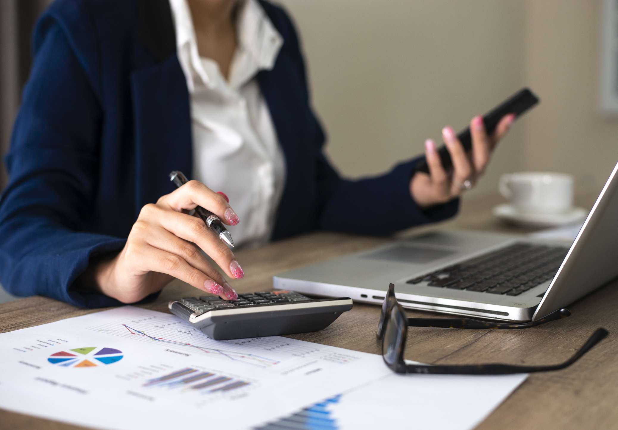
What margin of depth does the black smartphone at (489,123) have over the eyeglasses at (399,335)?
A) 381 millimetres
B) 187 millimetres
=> A
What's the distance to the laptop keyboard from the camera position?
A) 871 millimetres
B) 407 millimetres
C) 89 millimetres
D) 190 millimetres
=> A
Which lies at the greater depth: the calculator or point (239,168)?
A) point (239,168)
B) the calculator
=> A
